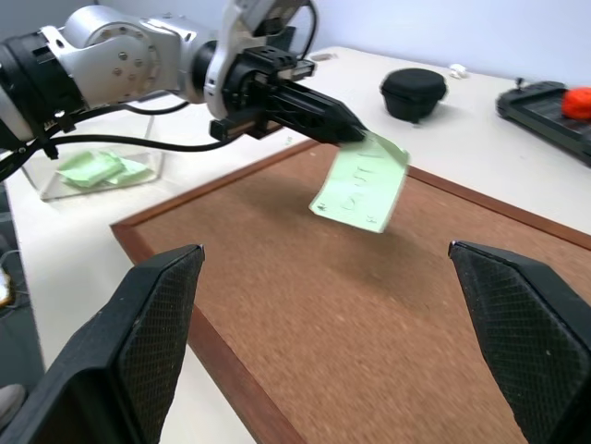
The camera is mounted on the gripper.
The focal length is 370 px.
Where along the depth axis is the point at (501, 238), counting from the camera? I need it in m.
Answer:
Roughly 0.300 meters.
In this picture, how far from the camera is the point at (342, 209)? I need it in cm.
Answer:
24.7 centimeters or so.
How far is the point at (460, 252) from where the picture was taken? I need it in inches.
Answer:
Maybe 3.9 inches.
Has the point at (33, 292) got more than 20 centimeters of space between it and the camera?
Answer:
yes
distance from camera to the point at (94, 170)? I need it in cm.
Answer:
45.5 centimeters or so.
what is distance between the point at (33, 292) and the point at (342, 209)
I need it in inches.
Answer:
Roughly 10.3 inches in a straight line.
